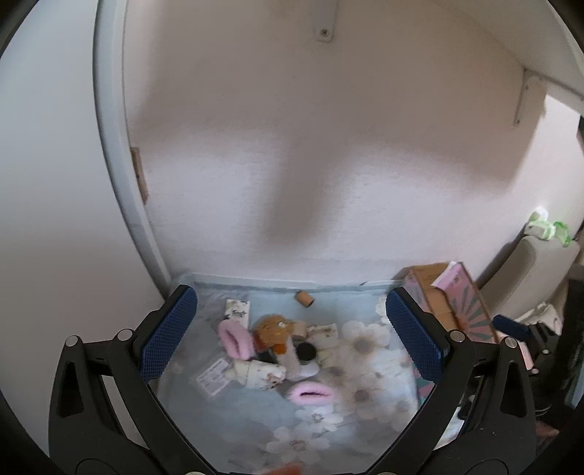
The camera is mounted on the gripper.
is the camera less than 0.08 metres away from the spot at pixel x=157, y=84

no

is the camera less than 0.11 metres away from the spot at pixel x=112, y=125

no

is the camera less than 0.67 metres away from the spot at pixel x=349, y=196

yes

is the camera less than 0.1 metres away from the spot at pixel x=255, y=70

no

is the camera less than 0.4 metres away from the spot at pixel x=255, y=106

yes

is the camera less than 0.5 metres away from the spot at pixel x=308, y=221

yes

